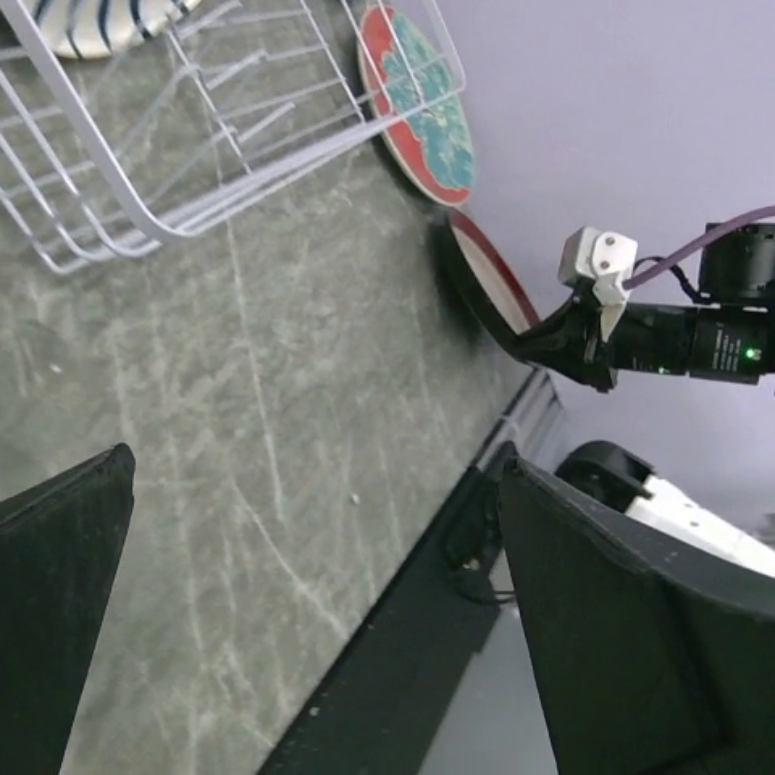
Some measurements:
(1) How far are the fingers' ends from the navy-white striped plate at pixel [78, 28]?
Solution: about 0.331m
